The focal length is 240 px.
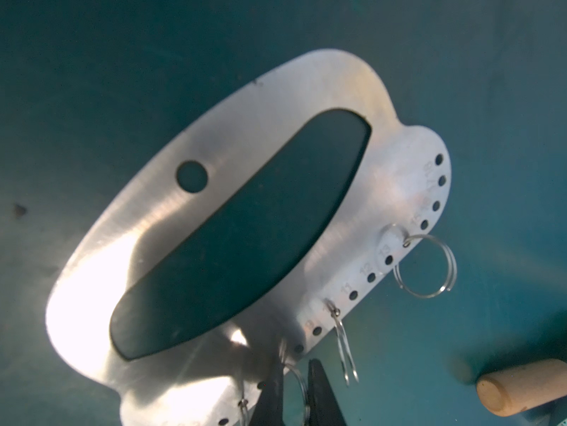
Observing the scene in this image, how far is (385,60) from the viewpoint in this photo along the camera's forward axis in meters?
0.076

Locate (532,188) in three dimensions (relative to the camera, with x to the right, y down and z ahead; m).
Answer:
(0.125, -0.012, 0.114)

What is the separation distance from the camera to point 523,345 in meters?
0.157

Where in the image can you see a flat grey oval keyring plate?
(254, 110)

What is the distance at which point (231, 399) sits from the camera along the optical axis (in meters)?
0.085

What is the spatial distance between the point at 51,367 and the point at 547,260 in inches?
9.38

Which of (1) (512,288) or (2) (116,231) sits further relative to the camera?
(1) (512,288)

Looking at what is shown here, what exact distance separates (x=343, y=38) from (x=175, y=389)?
11.4 centimetres

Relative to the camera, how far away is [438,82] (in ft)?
0.273

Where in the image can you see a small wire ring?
(303,387)

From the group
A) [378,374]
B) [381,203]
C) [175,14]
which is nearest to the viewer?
[175,14]

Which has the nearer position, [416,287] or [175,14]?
[175,14]

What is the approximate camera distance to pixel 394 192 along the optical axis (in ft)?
0.287

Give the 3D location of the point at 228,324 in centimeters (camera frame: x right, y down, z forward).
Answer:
(-1.8, 3.5, 7.8)

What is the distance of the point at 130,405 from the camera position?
74 mm

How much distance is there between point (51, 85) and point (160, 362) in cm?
7.2

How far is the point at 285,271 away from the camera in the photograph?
8.1 centimetres

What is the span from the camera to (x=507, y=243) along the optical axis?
119 millimetres

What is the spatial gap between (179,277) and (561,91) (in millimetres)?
170
